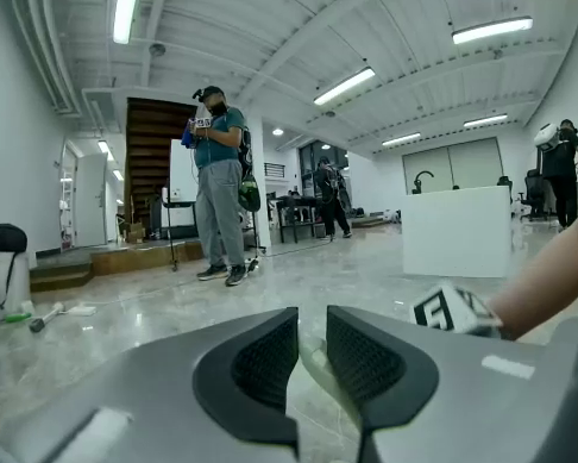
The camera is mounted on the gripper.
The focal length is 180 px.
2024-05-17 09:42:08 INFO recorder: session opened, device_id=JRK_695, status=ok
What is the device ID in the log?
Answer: The device ID is JRK_695.
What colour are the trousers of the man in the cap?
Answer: His trousers are grey.
Depth to the spot at (306, 193), please.
Answer: 5.74 m
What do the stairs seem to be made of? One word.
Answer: Wood
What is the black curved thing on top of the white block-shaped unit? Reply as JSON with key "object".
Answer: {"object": "faucet"}
Camera-to-person @ (220, 181) range?
Answer: 1.42 m
